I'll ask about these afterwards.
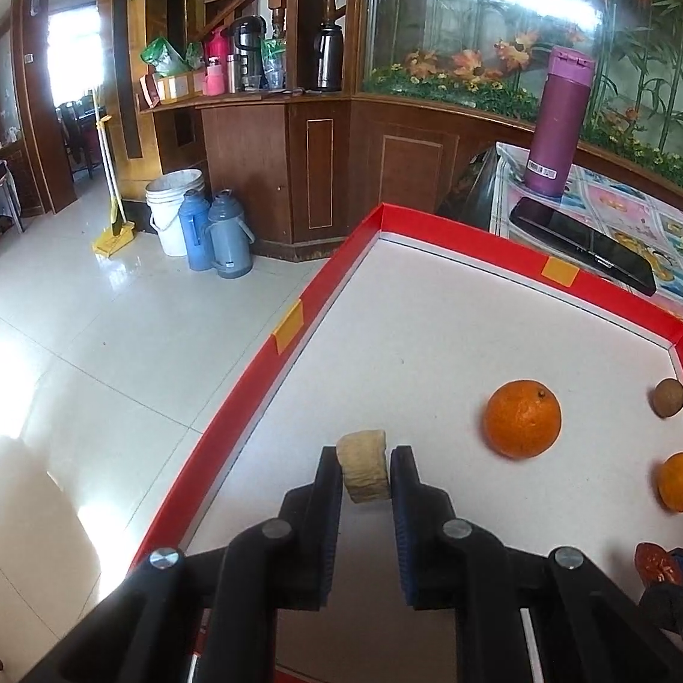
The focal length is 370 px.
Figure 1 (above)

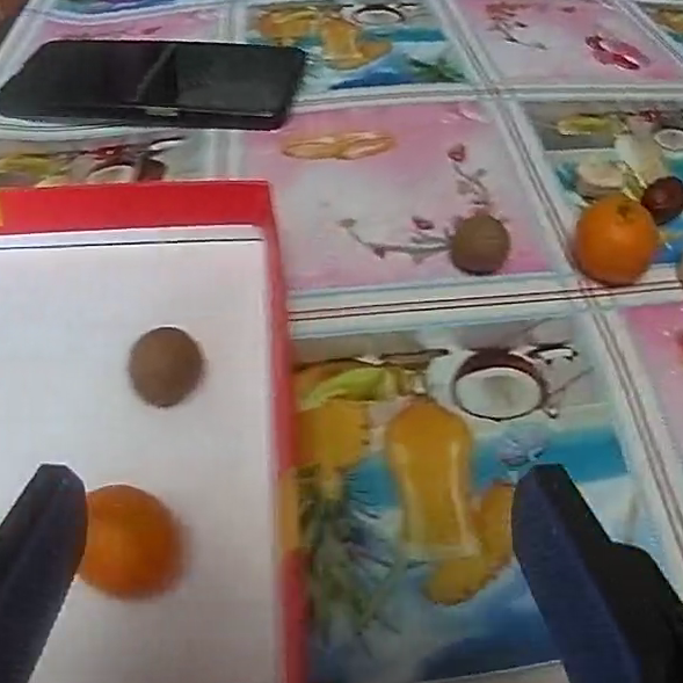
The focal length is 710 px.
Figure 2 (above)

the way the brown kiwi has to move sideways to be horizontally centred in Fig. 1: left.
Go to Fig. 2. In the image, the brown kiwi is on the left.
